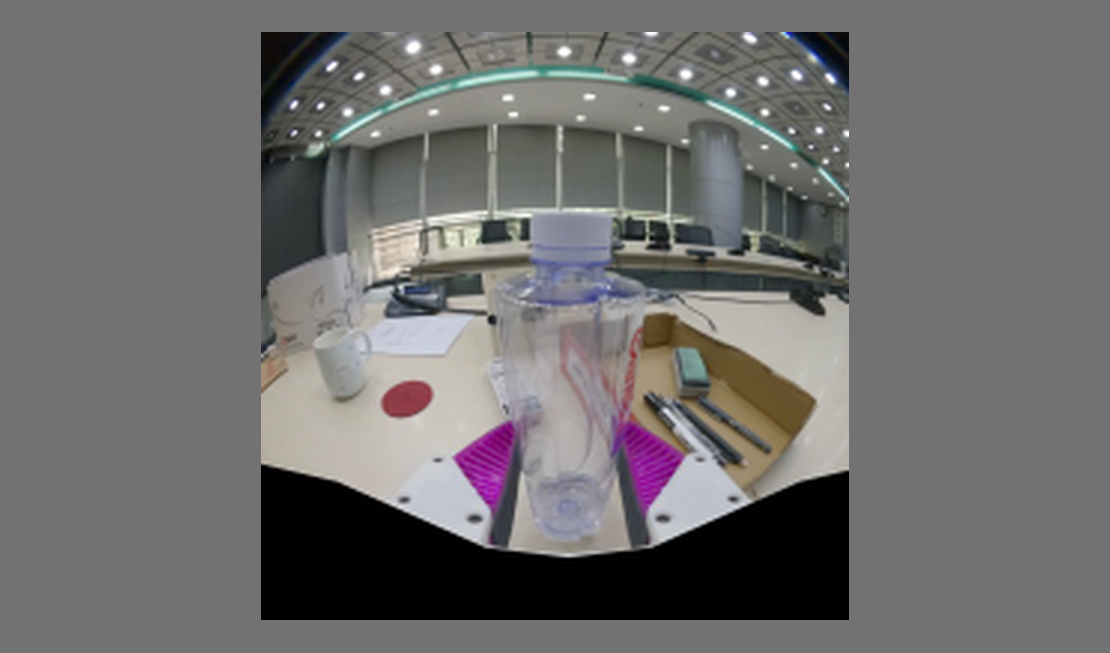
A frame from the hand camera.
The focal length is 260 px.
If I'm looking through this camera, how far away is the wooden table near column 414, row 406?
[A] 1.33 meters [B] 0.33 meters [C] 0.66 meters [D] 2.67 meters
B
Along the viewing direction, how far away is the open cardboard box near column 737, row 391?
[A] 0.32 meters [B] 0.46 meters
A
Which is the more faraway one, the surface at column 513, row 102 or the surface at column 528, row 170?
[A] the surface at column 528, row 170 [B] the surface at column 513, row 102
A
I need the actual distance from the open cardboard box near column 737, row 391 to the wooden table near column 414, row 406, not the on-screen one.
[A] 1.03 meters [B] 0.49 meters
B
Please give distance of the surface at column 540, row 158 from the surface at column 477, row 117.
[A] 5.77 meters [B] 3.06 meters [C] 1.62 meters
C
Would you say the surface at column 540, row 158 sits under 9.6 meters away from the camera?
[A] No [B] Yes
B
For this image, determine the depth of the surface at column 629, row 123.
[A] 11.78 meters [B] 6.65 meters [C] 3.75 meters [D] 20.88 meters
C
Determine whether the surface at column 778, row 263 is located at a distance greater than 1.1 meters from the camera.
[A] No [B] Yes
B
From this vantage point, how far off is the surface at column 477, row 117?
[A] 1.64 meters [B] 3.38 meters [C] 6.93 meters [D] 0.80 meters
B
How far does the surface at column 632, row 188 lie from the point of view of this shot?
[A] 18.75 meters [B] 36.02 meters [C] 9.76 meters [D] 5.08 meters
D
